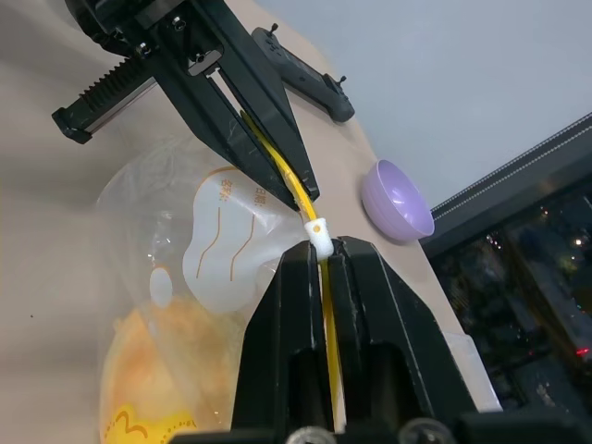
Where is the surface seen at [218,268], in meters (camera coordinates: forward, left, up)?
(0.127, 0.025, -0.016)

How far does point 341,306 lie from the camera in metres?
0.070

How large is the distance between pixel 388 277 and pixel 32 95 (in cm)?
26.8

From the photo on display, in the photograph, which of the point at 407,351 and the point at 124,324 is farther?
the point at 124,324

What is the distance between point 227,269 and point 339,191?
0.402 metres

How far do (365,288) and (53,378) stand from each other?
0.570 feet

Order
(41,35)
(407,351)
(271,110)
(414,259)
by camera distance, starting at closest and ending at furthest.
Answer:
(407,351) → (271,110) → (41,35) → (414,259)

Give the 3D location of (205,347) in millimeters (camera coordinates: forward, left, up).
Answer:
(146, 34, -50)

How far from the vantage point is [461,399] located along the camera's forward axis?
5.8cm

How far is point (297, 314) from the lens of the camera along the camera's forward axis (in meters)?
0.068

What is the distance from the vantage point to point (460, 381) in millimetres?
60

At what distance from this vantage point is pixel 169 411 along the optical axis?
0.488ft

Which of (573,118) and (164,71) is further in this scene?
(573,118)

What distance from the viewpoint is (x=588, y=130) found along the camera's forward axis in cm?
54.8

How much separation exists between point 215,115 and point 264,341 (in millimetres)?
76

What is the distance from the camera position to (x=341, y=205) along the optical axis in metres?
0.489

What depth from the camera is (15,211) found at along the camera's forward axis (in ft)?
0.644

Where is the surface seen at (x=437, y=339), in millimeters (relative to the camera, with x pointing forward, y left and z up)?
(64, -26, -21)

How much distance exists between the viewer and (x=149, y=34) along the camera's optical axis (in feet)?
0.384

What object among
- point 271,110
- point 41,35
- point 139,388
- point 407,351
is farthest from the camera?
point 41,35

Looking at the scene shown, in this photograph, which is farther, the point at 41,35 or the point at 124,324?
the point at 41,35

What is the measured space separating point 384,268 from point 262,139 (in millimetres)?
59

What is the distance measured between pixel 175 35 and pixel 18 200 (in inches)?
5.91
